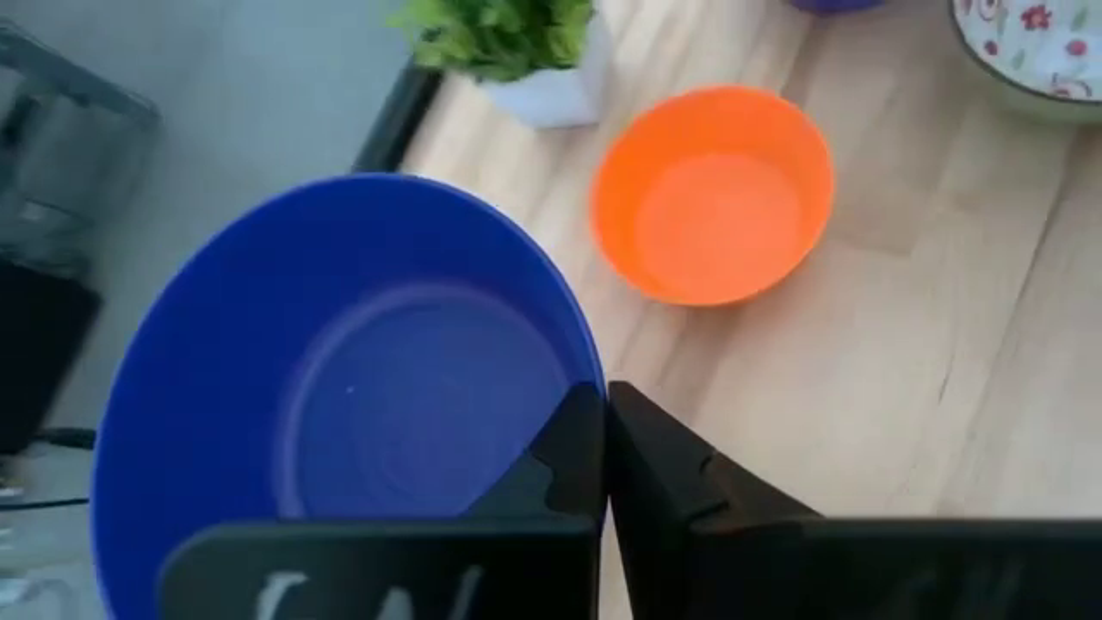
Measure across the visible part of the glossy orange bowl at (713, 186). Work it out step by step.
Actual span ≈ 11.8 cm
Edges: (629, 280), (799, 110)
Apparent span = sqrt((799 - 629)^2 + (280 - 110)^2) = 240 px
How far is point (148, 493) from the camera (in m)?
0.130
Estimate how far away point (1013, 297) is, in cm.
25.4
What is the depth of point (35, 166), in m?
2.152
